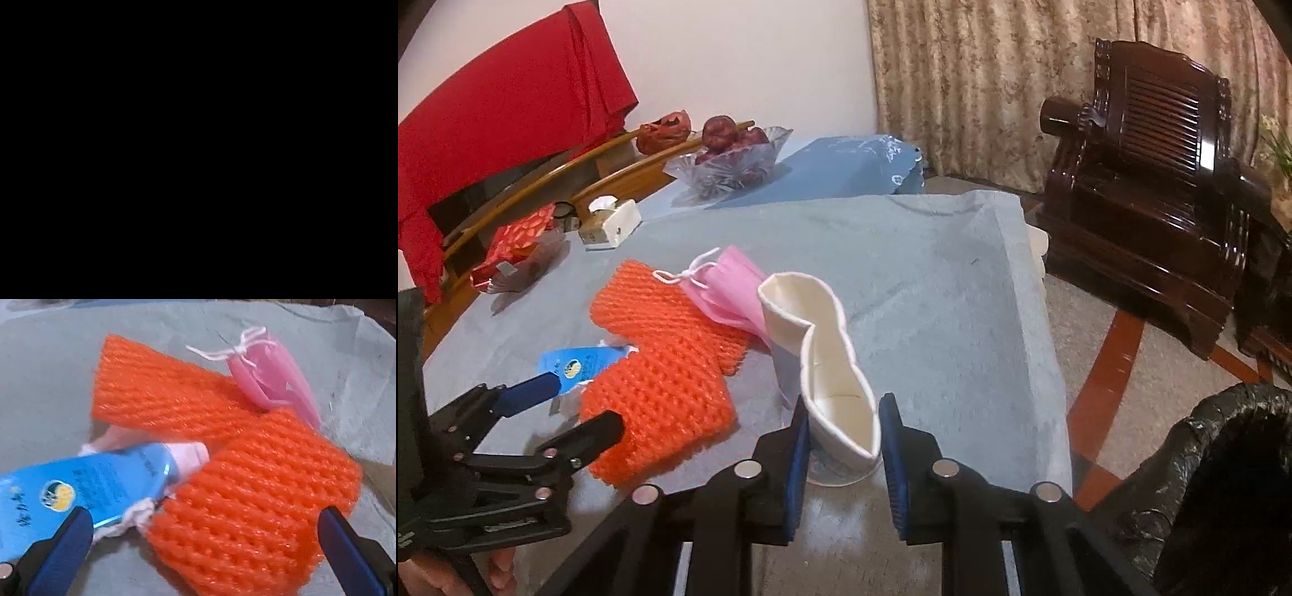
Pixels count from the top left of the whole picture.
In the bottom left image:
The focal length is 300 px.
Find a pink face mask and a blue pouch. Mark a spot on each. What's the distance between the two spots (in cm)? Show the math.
Pink face mask: at (272, 375), depth ≈ 19.4 cm
Blue pouch: at (68, 492), depth ≈ 13.9 cm
Gap across the image ≈ 13.3 cm
Depth gap = 19.4 - 13.9 = 5.5 cm
Distance = √(gap across the image² + depth gap²) = √(13.3² + 5.5²) = 14.4 cm
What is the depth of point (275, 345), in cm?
18.6
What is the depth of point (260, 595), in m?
0.110
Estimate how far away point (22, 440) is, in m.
0.204
